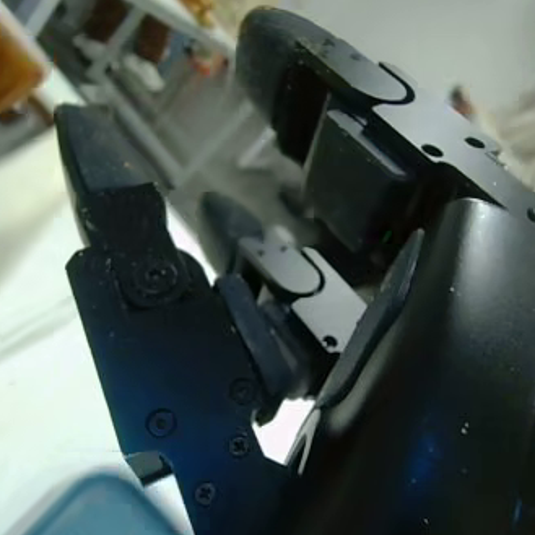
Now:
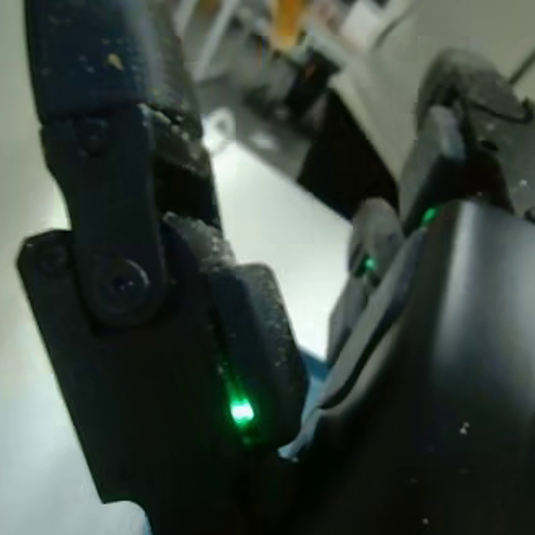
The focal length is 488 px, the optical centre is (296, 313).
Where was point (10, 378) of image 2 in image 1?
out of view
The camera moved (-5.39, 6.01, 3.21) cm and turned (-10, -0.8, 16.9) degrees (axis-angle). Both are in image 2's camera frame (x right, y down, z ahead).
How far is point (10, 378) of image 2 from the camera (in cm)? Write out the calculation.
In image 1: out of view, so can't triangulate
Depth ≈ 18.8 cm
